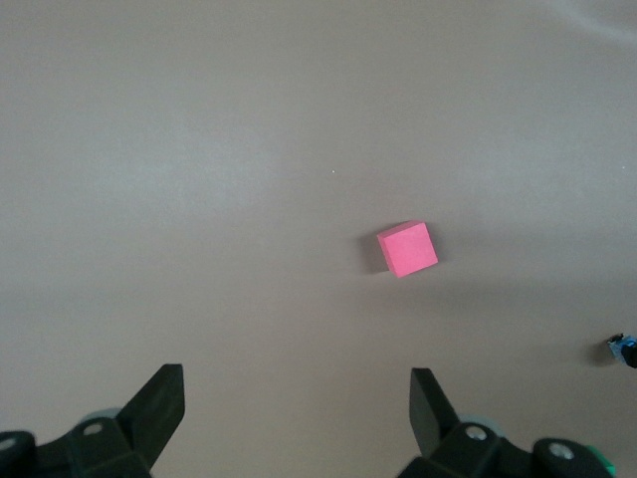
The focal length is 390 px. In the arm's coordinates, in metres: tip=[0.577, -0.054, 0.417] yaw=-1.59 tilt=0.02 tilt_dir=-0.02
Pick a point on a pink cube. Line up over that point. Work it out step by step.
Pink cube: pixel (406, 249)
Going straight down, the gripper lands at: (315, 266)
Error right in the picture ≈ 0.125 m
Error up in the picture ≈ 0.028 m
Picture right, in the arm's axes = (cos(yaw), sin(yaw)) = (cos(-1.59), sin(-1.59)) = (-0.019, -1.000)
Picture up, in the arm's axes = (-sin(yaw), cos(yaw)) = (1.000, -0.019)
Move = error right × picture right + error up × picture up = 0.125 × (-0.019, -1.000) + 0.028 × (1.000, -0.019) = (0.026, -0.126) m
New position = tip + move = (0.577, -0.054) + (0.026, -0.126) = (0.603, -0.180) m
Distance to move = √(0.026² + (-0.126)²) = 0.129 m
Lined up before moving (within 0.02 m)? 0.129 ≥ 0.02, so no
